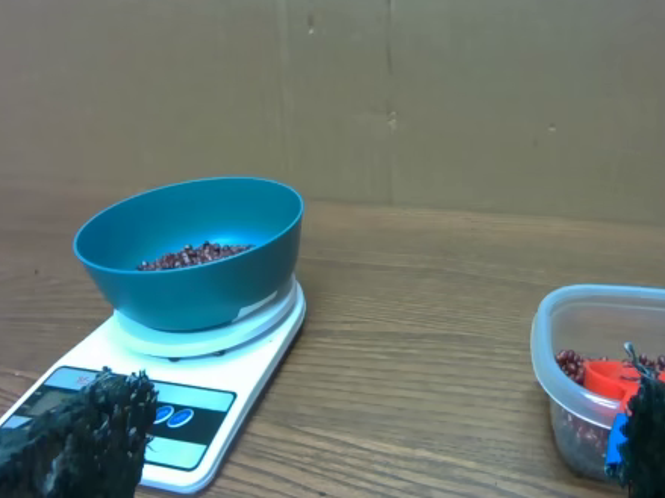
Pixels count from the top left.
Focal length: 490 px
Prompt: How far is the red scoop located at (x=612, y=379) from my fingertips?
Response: 9 in

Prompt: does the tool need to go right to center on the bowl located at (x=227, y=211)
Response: No

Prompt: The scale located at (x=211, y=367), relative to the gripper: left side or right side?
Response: Left

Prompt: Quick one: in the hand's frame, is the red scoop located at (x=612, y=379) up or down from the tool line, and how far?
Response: Down 5 in

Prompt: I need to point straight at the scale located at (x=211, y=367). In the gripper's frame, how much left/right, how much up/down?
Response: Left 5 in; down 6 in

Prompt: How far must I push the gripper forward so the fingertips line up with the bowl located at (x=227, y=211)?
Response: 14 in

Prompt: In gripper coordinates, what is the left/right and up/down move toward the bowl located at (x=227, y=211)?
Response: Left 6 in; down 4 in

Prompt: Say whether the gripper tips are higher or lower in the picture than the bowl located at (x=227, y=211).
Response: Lower

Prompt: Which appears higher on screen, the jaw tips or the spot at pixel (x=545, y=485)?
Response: The jaw tips

